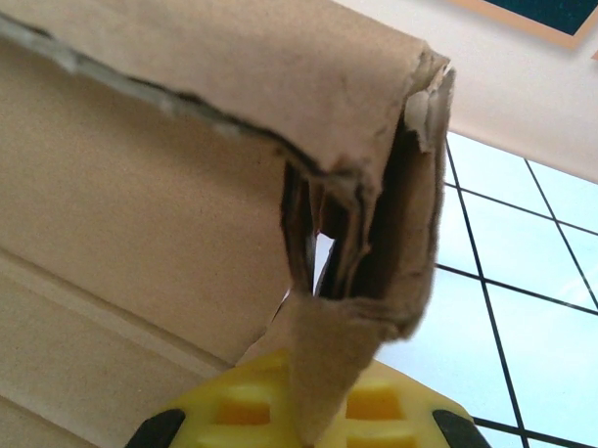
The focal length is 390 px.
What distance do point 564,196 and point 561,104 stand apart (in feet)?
0.346

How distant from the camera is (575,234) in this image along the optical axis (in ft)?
1.135

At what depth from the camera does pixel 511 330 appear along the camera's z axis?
24.5 centimetres

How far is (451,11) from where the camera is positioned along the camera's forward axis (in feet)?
1.201

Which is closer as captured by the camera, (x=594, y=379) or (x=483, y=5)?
(x=594, y=379)

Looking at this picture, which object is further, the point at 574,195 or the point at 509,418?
the point at 574,195

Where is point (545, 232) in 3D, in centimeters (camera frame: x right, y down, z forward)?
(21.4, 0.7, 33.3)

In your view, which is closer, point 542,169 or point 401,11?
point 401,11

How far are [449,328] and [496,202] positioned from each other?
0.527 feet

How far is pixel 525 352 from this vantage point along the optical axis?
0.235 metres

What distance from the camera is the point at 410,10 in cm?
36.9

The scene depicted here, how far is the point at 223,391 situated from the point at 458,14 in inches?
16.16

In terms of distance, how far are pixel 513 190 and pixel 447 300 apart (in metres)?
0.180

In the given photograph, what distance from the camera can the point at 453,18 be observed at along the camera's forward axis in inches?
14.56

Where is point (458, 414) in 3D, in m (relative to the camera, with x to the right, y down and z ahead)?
(0.026, 0.031, 0.061)

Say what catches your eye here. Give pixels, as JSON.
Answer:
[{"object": "box", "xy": [180, 86]}]

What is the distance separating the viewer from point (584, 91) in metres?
0.403

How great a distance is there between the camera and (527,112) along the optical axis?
42.4 cm
